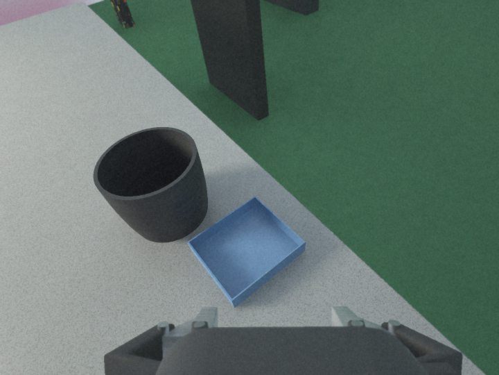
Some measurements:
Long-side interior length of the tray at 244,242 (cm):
10.5 cm
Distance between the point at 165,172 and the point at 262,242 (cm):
18.5 cm
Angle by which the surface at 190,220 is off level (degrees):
82 deg
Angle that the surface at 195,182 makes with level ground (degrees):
89 deg
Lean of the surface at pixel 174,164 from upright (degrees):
6 deg
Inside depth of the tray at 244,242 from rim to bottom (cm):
1.8 cm
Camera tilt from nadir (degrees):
42 deg
